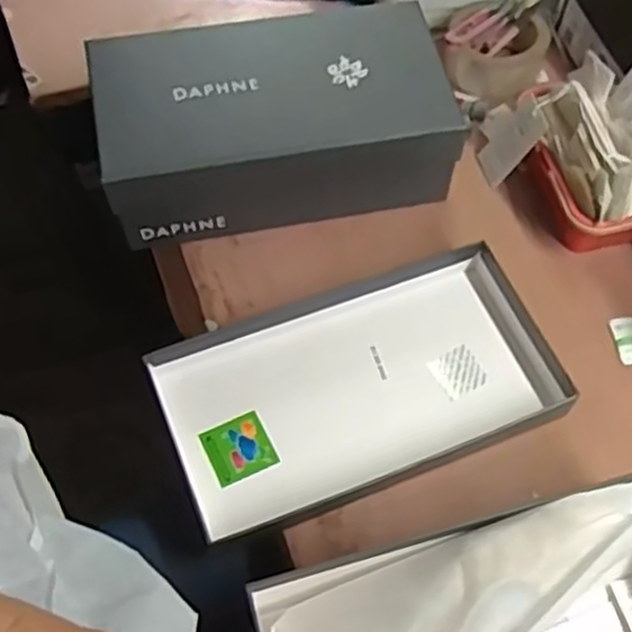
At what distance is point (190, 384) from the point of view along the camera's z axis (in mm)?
616

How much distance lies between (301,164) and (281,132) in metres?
0.03

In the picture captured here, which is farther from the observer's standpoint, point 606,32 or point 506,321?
point 606,32

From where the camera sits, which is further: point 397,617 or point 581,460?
point 581,460

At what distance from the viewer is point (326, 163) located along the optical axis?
0.65 meters

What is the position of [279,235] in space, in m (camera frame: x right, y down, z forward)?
(-0.032, -0.071, 0.705)

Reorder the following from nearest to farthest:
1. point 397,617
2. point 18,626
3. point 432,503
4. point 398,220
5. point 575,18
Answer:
point 18,626
point 397,617
point 432,503
point 398,220
point 575,18

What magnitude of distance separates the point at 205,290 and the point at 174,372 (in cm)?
8.9

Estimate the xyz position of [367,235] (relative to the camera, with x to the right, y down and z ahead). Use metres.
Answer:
(0.049, -0.073, 0.718)

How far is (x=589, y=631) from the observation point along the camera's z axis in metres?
0.51

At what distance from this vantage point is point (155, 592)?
42.8 centimetres

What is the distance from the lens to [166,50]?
671 millimetres

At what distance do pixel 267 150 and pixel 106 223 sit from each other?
88.3cm

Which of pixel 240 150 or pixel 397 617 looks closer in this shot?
pixel 397 617

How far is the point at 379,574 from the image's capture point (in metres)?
0.48

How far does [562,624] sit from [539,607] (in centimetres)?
8.7

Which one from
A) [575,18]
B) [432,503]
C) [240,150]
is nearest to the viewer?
[432,503]

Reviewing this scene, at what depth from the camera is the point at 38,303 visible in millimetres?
1419

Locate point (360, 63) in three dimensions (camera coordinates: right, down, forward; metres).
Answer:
(0.040, -0.215, 0.676)

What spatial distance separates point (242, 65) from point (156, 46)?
7.5 cm

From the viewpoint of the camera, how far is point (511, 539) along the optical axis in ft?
1.51

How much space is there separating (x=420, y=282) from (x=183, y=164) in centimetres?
21.8

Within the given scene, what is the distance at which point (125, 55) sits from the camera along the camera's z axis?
66.7 cm
